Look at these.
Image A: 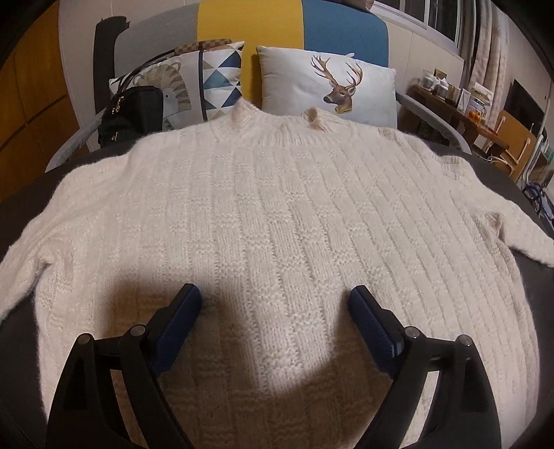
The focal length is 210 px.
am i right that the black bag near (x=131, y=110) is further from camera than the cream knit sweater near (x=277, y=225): yes
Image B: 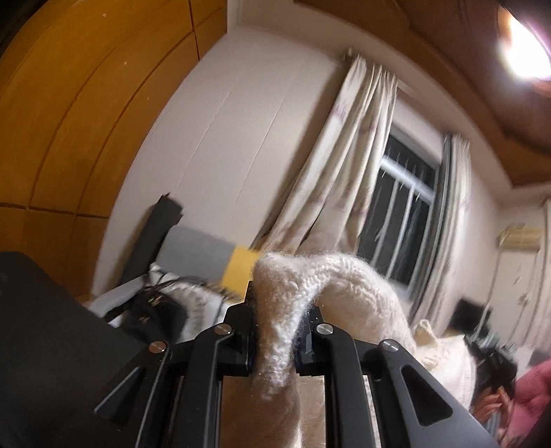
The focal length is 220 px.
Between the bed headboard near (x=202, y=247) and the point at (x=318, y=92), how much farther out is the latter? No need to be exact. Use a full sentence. The point at (x=318, y=92) is farther from the camera than the bed headboard near (x=202, y=247) by 40cm.
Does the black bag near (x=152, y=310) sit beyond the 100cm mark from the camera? no
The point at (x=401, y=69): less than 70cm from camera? no
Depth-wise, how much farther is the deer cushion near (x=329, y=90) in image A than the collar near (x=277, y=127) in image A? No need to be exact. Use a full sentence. Depth-wise, the deer cushion near (x=329, y=90) in image A exceeds the collar near (x=277, y=127) in image A by 31cm.
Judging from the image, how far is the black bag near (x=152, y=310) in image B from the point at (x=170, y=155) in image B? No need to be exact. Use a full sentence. Going straight from the black bag near (x=152, y=310) in image B to the point at (x=170, y=155) in image B covers 99cm.
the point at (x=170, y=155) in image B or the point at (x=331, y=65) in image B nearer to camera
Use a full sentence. Of the point at (x=331, y=65) in image B and the point at (x=170, y=155) in image B, the one nearer the lens is the point at (x=170, y=155) in image B.
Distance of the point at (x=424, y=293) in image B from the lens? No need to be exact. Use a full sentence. The distance from the camera to the point at (x=424, y=293) in image B is 143cm.
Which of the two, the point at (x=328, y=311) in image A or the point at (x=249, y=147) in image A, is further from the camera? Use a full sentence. Of the point at (x=328, y=311) in image A and the point at (x=249, y=147) in image A, the one with the larger depth is the point at (x=249, y=147) in image A.
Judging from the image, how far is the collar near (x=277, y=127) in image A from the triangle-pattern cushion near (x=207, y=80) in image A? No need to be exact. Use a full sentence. The distance of the collar near (x=277, y=127) in image A from the triangle-pattern cushion near (x=207, y=80) in image A is about 46cm.
